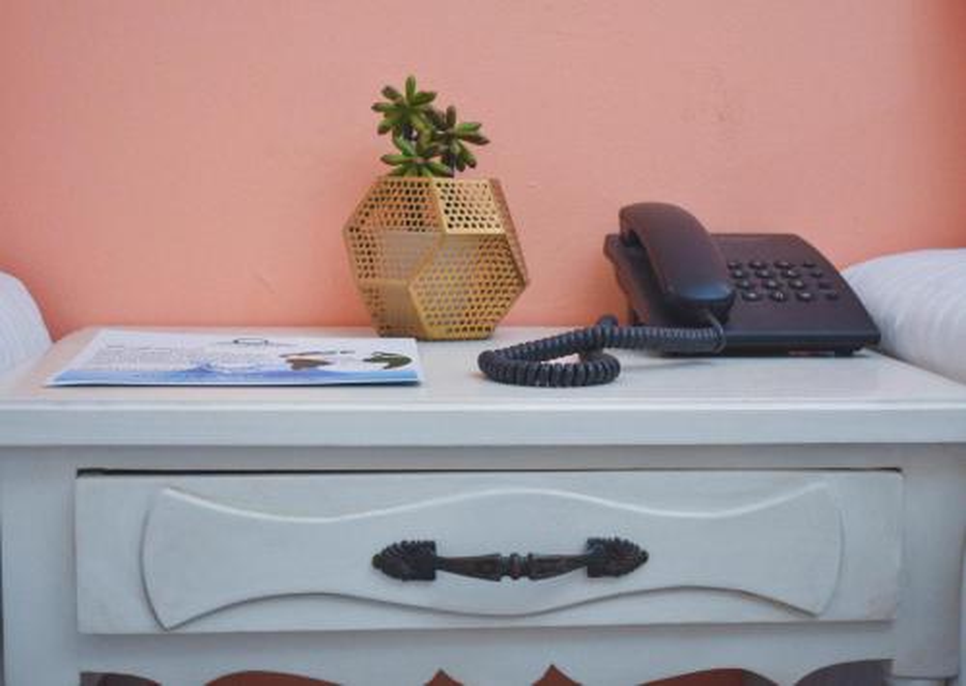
How much length does the dark metal drawer handle have? Use a full sentence.
Answer:
Based on the photo, the length of the dark metal drawer handle is estimated at 164 mm.
How much length does the carved drawer front have? Use a full sentence.
Answer:
Based on the photo, the length of the carved drawer front is estimated at 494 mm.
how far is the coiled phone cord at (592,352) from the gold hexagonal planter at (435,257) in real life
Reply in plain English.
Answer:
Straight-line distance, the gold hexagonal planter at (435,257) to the coiled phone cord at (592,352): 174 mm.
Distance from the carved drawer front at (482,542) to the black corded telephone at (700,300)? Reply in plain English.
Answer:
Straight-line distance, the black corded telephone at (700,300) to the carved drawer front at (482,542): 254 mm.
I'd like to know which is nearer the camera: the gold hexagonal planter at (435,257) or the dark metal drawer handle. Use a full sentence.
Answer:
Checking the gold hexagonal planter at (435,257) against the dark metal drawer handle, the one with less depth is the dark metal drawer handle.
